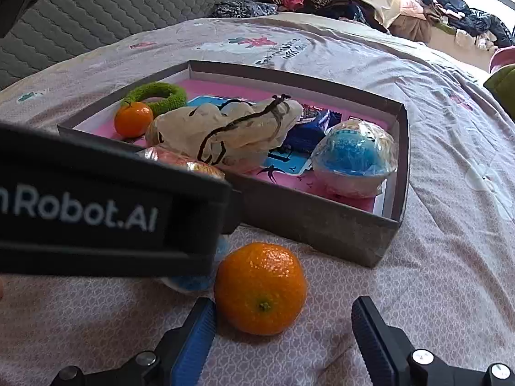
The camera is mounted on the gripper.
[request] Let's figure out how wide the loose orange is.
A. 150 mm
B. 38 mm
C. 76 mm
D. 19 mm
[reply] B
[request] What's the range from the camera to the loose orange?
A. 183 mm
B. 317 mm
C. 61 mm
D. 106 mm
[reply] D
